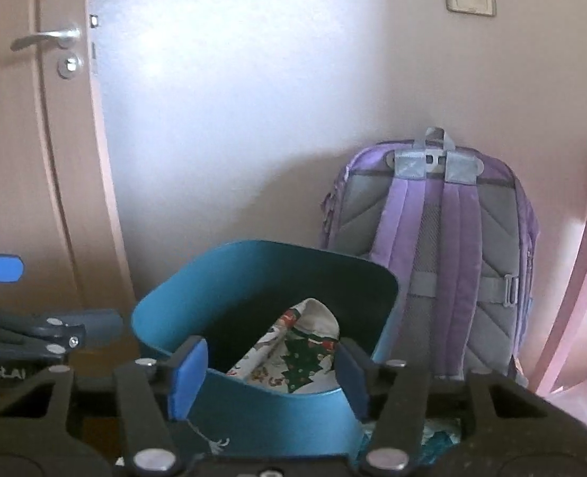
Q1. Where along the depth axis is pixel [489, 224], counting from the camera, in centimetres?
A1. 52.9 cm

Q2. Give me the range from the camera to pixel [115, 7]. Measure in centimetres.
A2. 67.6 cm

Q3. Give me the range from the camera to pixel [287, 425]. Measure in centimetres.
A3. 27.1 cm

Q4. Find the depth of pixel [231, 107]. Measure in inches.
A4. 28.1 in

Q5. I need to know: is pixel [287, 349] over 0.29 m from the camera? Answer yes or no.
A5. yes

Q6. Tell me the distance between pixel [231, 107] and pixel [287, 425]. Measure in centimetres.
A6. 60.0 cm

